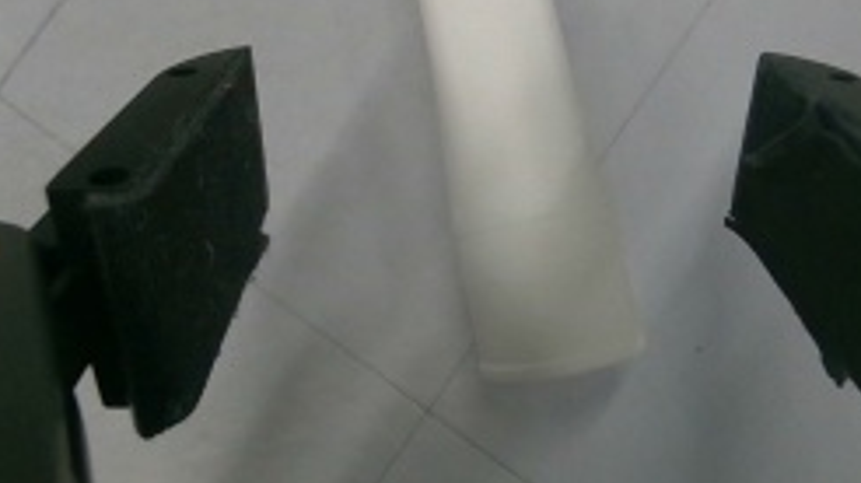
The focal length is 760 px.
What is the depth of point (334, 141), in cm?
12.9
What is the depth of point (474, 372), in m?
0.13
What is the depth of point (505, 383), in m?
0.13
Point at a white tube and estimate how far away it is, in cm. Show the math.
Pixel: (540, 264)
Endpoints: (438, 90), (565, 63)
Size in the image = sqrt((565 - 438)^2 + (90 - 63)^2) = 130 px
True size: about 1.8 cm
Depth = focal length * true size / size in the image = 760 * 1.8 / 130 = 10.5 cm
